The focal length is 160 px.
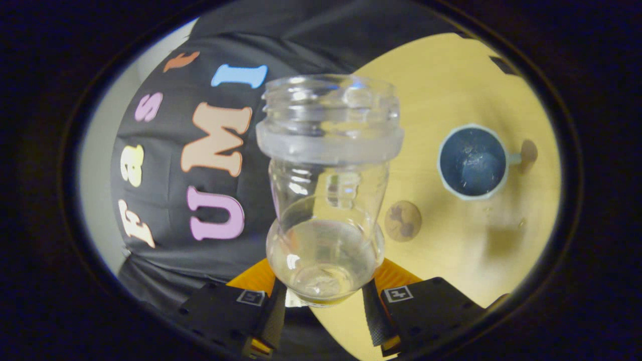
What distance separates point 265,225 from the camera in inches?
29.51

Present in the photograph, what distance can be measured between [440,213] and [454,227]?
38mm

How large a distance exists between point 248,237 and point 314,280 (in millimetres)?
780

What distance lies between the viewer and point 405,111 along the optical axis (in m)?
0.305

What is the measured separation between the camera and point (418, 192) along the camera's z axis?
0.878 feet

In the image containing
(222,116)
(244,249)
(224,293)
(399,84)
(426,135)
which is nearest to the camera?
(224,293)

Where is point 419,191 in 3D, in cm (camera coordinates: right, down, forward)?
(17.2, 0.9, 26.5)

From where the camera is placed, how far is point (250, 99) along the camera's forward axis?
622 millimetres

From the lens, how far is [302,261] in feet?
0.272

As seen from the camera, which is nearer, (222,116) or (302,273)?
(302,273)

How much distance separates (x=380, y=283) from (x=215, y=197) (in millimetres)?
777

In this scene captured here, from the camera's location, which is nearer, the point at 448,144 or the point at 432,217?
the point at 448,144

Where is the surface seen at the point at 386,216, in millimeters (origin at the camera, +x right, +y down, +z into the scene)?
(130, 72, 323)

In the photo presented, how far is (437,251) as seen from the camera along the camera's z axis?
8.01 inches

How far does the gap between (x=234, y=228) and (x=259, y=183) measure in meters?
0.284

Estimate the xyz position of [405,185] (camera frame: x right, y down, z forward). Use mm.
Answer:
(157, -3, 297)

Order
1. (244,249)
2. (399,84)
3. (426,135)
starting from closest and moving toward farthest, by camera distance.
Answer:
1. (426,135)
2. (399,84)
3. (244,249)

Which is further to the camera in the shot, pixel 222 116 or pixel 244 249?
pixel 244 249

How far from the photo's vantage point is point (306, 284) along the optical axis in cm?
8.0

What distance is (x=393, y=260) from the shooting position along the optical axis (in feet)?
0.916

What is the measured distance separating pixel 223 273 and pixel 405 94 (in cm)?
118.9

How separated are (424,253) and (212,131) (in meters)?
0.886

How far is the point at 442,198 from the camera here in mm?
221
